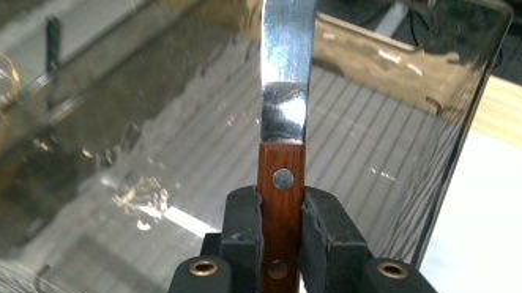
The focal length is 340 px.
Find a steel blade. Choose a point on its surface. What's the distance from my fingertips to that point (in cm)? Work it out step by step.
Where the fingertips would meet: pixel (271, 209), depth ≈ 11.2 cm
Steel blade: pixel (287, 48), depth ≈ 8.3 cm
Forward = object depth - fingertip depth = 8.3 - 11.2 = -2.9 cm
Right of the fingertips ≈ 0.2 cm
Down from the fingertips ≈ -4.1 cm
Distance = √(forward² + right² + down²) = √((-2.9)² + 0.2² + (-4.1)²) = 5.0 cm
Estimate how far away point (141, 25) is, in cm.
19.1
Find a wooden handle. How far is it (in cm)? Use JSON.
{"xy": [278, 229], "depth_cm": 8.9}
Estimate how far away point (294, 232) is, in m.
0.09
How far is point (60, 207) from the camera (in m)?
0.20
